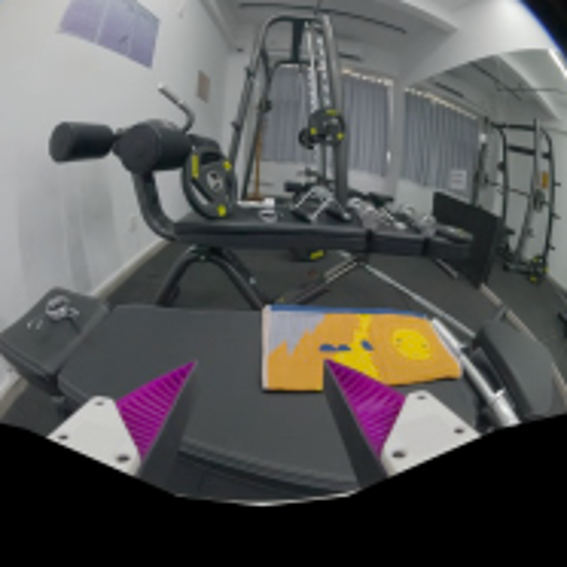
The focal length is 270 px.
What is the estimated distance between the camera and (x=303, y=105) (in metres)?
3.795

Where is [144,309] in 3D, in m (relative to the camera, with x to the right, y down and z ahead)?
(-0.271, 0.055, 0.476)

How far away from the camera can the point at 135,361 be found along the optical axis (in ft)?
1.152

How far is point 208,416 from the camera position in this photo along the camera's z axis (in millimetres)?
290

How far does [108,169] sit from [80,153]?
27.25 inches

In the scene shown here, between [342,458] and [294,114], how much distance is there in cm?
474.5

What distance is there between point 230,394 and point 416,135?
5433 mm

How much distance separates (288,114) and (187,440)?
4.744m

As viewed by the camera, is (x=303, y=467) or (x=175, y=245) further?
(x=175, y=245)

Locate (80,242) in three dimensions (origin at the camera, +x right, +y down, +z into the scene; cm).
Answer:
(-102.9, -19.3, 105.9)

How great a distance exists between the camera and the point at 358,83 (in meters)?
3.614

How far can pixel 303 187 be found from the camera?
270.3 cm

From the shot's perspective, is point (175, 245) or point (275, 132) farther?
point (275, 132)

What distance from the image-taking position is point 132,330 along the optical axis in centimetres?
41.2

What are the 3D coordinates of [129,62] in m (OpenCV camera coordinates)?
(-0.896, -1.312, 0.948)

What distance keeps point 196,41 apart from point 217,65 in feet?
2.941

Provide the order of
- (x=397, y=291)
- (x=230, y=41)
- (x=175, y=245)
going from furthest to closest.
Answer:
(x=230, y=41), (x=175, y=245), (x=397, y=291)

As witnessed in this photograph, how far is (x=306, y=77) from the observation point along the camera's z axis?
352.7 centimetres

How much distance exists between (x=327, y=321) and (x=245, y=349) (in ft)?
0.519

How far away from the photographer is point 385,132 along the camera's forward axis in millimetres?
4056

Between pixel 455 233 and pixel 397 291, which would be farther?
pixel 397 291

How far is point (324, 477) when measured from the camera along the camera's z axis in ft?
0.747

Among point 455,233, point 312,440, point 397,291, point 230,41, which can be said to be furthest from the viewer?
point 230,41
